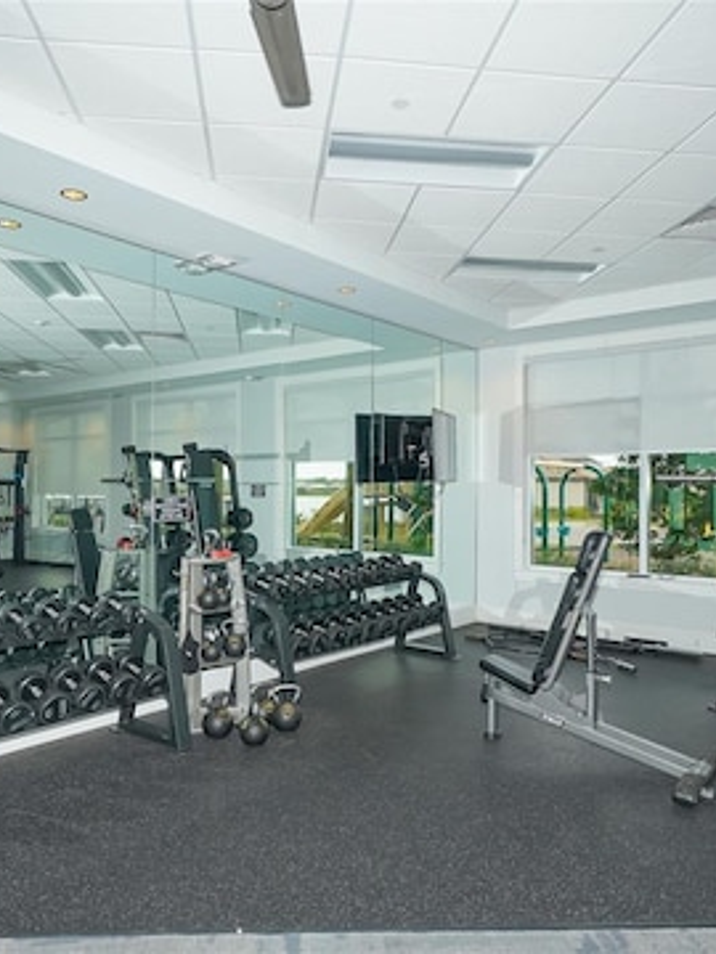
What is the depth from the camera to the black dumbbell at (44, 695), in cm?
346.3
